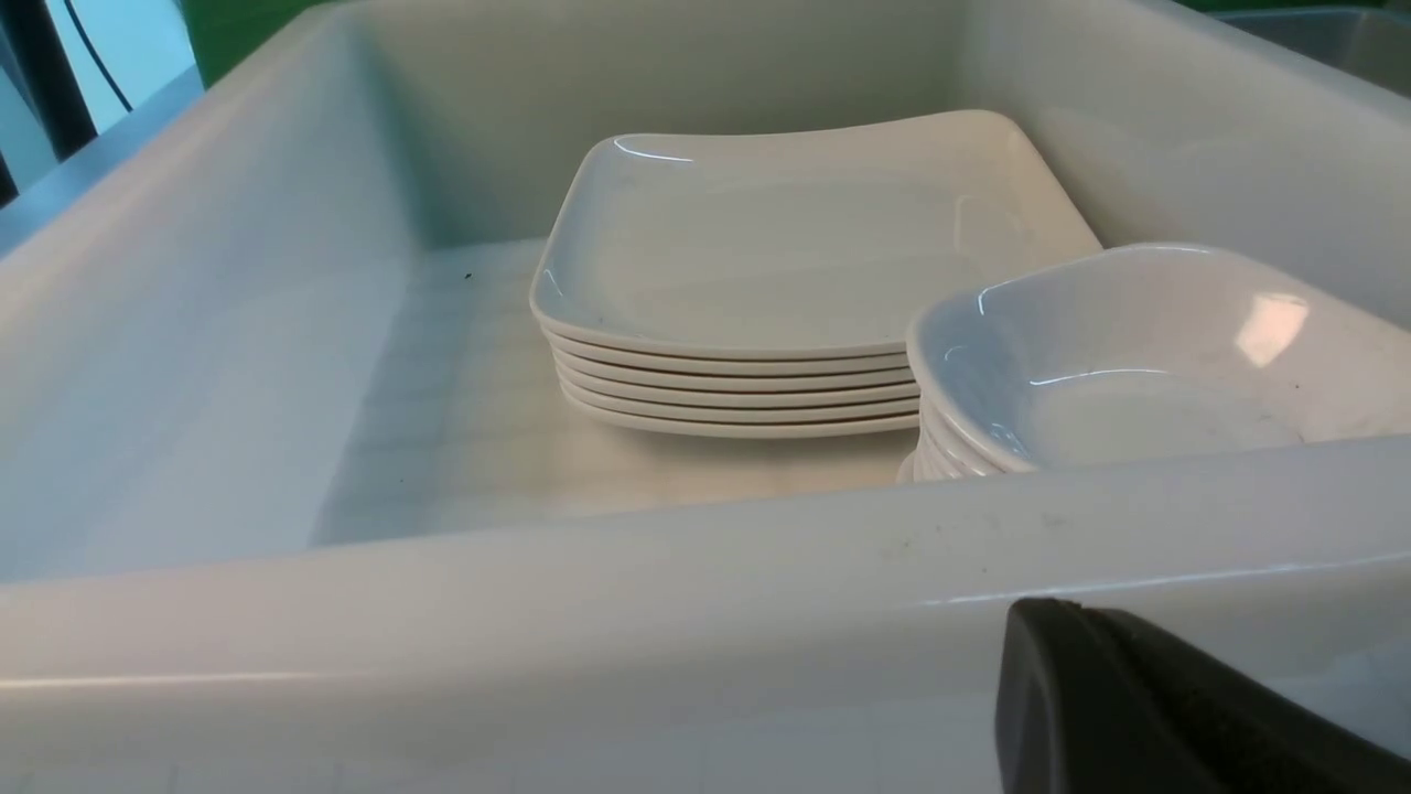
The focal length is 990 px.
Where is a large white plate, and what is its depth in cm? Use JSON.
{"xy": [752, 246], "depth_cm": 46.7}
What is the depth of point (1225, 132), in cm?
34.6
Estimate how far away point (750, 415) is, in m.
0.376
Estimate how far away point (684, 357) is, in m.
0.368
